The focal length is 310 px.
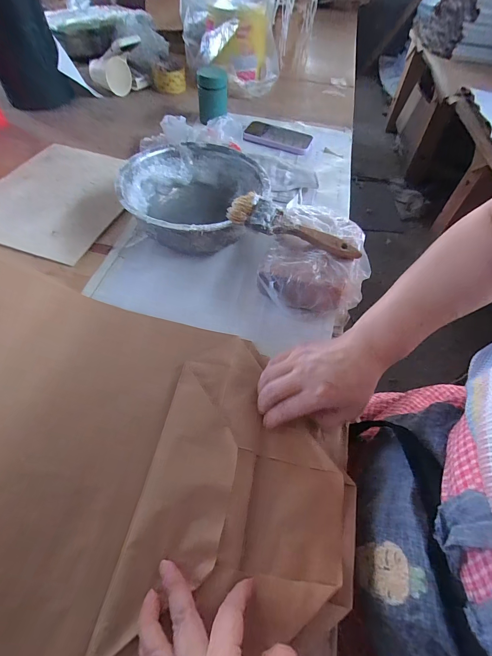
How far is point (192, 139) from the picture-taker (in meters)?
0.585

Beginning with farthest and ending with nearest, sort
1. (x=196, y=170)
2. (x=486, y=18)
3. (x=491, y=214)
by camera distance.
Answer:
(x=486, y=18) → (x=196, y=170) → (x=491, y=214)

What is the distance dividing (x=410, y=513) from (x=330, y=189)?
0.552 m

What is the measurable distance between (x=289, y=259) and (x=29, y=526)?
378mm

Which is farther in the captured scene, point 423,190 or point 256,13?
point 423,190

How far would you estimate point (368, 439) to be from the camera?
39.0 centimetres

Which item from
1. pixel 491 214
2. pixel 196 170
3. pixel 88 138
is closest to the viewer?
pixel 491 214

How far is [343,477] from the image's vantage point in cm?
29.6

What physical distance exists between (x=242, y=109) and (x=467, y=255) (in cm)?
73.5

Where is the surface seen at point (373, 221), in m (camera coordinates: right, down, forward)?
(0.707, -0.587, 1.699)

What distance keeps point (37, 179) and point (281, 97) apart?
0.678 meters

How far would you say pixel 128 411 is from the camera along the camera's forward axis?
32.8 centimetres

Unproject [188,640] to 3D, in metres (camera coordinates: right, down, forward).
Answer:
(-0.039, 0.210, 0.207)

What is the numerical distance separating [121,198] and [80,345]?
20.6 cm

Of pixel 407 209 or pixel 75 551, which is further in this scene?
pixel 407 209

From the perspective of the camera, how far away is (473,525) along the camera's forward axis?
0.198 m

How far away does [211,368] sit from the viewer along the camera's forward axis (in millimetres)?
354

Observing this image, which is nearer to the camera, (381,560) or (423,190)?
(381,560)

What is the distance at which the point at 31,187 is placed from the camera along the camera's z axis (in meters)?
0.538

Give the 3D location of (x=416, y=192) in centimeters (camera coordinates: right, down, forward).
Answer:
(94.7, -75.4, 170.6)

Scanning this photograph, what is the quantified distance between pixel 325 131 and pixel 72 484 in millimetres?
843

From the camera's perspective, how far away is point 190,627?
0.212 meters

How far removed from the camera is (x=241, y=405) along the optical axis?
0.328 m
